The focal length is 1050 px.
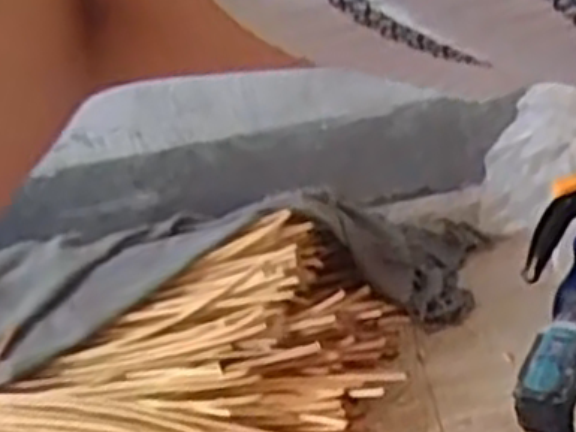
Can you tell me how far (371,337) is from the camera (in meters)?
1.32

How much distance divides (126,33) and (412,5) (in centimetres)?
8.6

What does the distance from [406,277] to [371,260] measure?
0.174ft

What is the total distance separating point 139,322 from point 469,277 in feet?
1.50

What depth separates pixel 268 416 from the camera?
1.23 m

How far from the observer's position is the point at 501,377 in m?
1.29

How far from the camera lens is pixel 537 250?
1182 millimetres

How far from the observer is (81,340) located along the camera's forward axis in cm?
132.3

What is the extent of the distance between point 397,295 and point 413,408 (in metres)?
0.24

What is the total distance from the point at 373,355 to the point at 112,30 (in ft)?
3.38

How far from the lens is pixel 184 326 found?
1.31 metres

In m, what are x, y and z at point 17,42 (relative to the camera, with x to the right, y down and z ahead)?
(-0.071, -0.046, 0.293)

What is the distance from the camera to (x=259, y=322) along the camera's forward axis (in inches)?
50.66

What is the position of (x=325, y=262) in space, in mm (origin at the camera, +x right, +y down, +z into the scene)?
(52, 65, 1469)

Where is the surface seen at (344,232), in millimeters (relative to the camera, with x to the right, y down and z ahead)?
(79, 23, 1460)

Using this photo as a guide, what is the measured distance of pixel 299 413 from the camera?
48.65 inches

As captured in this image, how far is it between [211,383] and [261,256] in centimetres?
17.9

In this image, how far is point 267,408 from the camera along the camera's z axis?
1.24m
